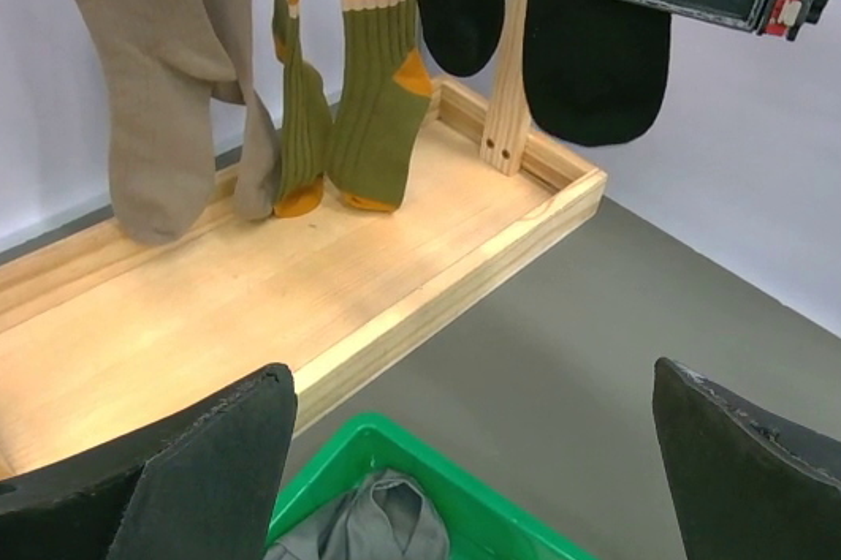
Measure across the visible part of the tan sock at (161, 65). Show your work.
Actual size ≈ 8.3 cm
Edge pixels: (107, 79), (224, 51)
Size in pixels = √((224 - 107)² + (79 - 51)²) = 120 px
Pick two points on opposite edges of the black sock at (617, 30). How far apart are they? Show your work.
Actual size ≈ 7.6 cm
Edge pixels: (526, 30), (669, 30)
Size in pixels = 669 - 526 = 143 px
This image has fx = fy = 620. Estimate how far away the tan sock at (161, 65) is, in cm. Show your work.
Distance = focal length · actual size / size in pixels = 620 · 8.3 / 120 = 42.9 cm
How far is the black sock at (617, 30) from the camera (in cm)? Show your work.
Distance = focal length · actual size / size in pixels = 620 · 7.6 / 143 = 33.0 cm
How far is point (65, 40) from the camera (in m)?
0.51
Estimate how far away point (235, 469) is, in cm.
11.3
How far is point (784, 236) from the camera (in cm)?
60.2
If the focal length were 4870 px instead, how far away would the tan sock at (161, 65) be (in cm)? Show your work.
Distance = focal length · actual size / size in pixels = 4870 · 8.3 / 120 = 336.8 cm
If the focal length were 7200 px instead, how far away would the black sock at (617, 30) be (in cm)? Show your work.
Distance = focal length · actual size / size in pixels = 7200 · 7.6 / 143 = 382.7 cm
